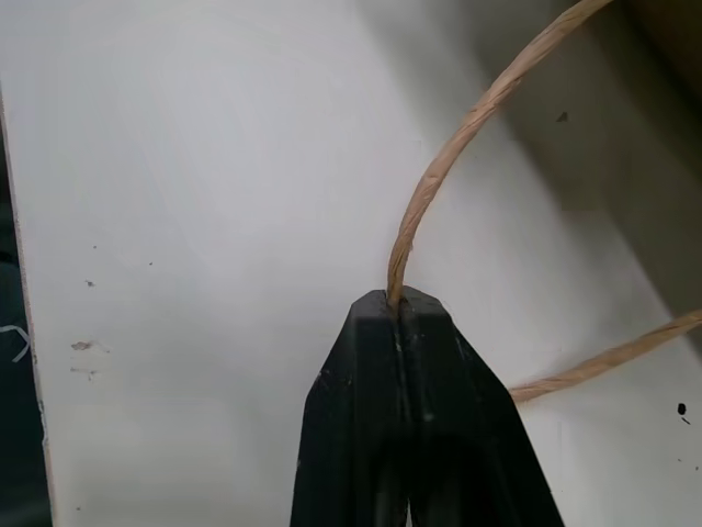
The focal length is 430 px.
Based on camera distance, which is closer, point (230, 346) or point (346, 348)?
point (346, 348)

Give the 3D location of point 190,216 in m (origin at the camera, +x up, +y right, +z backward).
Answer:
(0.012, -0.042, -0.116)

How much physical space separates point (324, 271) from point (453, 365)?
0.053 m

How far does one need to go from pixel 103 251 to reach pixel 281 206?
0.157 ft

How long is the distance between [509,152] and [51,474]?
148 millimetres

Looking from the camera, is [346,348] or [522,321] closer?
[346,348]

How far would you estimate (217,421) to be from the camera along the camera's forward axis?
102 millimetres

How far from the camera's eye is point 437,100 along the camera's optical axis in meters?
0.137

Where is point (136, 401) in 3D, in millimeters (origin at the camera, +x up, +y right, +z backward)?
(-34, -50, -103)

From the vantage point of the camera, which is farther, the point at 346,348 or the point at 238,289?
the point at 238,289

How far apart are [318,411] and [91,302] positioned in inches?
3.00

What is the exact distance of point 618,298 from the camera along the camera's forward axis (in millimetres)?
126

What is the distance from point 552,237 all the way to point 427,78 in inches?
2.53

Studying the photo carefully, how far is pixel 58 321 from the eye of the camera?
10.7cm

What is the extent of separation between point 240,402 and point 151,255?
0.045m

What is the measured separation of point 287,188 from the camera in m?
0.121

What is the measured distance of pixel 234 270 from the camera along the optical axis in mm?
113

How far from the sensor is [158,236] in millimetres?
114

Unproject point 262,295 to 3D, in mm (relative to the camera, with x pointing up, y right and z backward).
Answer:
(-9, -21, -111)

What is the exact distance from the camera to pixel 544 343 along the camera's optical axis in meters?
0.115

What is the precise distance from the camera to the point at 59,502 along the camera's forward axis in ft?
0.318
